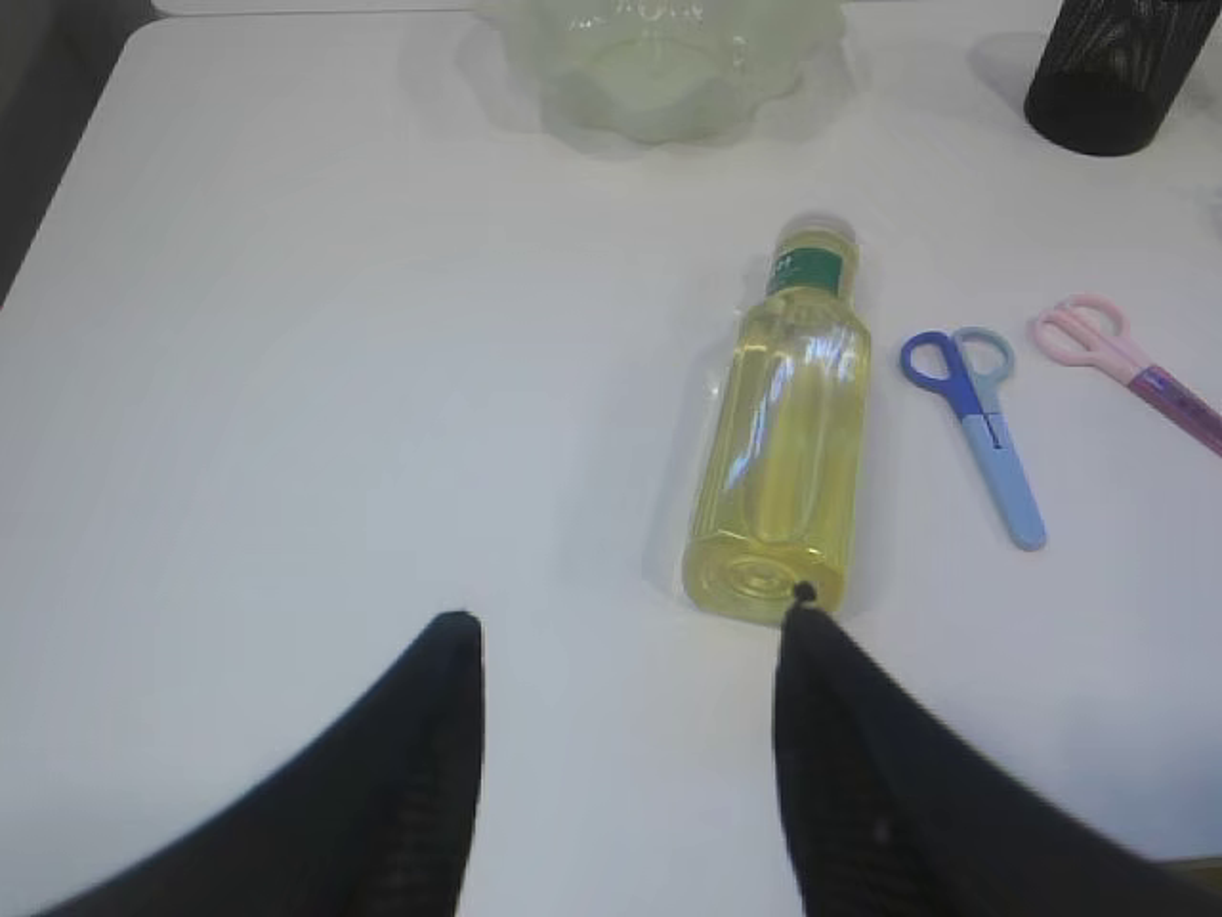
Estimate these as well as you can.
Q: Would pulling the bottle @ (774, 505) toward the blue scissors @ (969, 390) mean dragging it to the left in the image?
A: No
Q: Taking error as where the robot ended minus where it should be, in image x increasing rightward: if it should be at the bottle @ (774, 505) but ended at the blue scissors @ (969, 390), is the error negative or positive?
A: Positive
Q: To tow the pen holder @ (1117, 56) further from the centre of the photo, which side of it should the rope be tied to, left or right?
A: Right
